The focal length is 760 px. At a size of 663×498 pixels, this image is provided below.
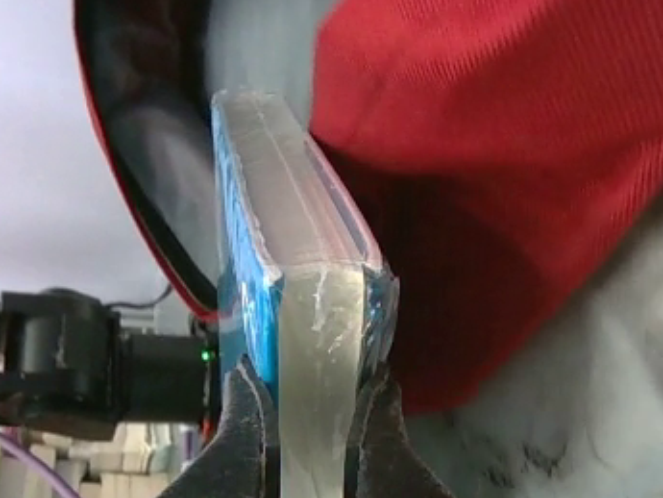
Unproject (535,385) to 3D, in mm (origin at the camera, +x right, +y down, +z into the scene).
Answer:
(54, 36, 196)

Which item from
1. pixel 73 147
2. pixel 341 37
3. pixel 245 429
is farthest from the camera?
pixel 73 147

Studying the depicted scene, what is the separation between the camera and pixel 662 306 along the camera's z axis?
0.16 m

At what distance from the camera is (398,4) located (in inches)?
5.30

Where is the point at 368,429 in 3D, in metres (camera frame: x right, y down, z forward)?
(0.005, 0.027, 0.109)

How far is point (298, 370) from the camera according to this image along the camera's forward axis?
0.406 feet

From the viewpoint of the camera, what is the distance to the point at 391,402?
0.12m

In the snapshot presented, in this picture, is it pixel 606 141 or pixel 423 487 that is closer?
pixel 423 487

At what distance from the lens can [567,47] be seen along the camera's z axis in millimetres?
114

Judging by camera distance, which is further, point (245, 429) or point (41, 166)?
point (41, 166)

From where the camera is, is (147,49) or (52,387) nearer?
(147,49)

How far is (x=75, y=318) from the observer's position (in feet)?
1.57

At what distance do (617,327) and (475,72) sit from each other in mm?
78

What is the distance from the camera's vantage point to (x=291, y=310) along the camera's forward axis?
122 mm

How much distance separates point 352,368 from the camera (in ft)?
0.41

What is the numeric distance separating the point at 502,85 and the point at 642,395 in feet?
0.26

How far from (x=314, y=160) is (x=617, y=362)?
0.269 ft

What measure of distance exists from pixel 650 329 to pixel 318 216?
7.8 cm

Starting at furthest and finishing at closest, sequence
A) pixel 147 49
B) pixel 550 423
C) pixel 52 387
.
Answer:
1. pixel 52 387
2. pixel 147 49
3. pixel 550 423

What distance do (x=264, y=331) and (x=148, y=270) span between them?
76.1cm

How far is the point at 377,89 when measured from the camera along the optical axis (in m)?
0.14

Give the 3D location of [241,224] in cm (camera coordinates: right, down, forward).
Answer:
(-1.7, -0.5, 14.7)

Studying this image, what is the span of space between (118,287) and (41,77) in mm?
270
